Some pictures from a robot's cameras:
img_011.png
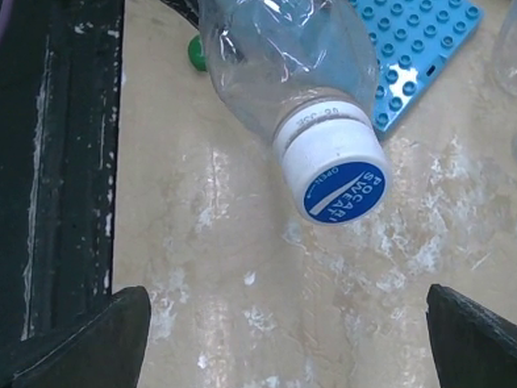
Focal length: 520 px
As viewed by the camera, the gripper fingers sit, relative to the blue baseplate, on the left.
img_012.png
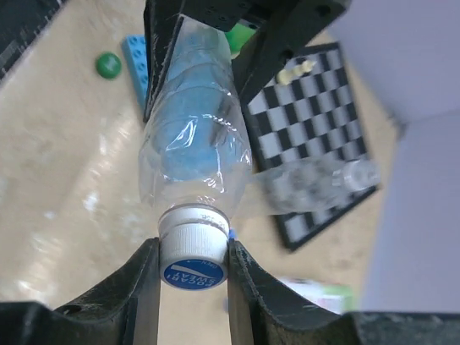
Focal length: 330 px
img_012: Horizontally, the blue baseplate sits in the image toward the left.
